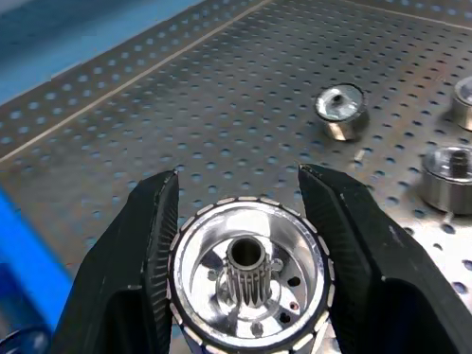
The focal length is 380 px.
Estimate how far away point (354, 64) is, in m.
0.41
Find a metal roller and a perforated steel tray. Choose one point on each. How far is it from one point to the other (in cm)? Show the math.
Metal roller: at (459, 181), depth ~ 22.8 cm
Perforated steel tray: at (208, 94), depth ~ 38.3 cm
Gap in the image plane ~ 16.7 cm
Depth gap = 38.3 - 22.8 = 15.5 cm
Straight-line distance = sqrt(gap in the image plane**2 + depth gap**2) = sqrt(16.7**2 + 15.5**2) = 22.8 cm
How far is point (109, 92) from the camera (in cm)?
40.1
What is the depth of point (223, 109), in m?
0.36
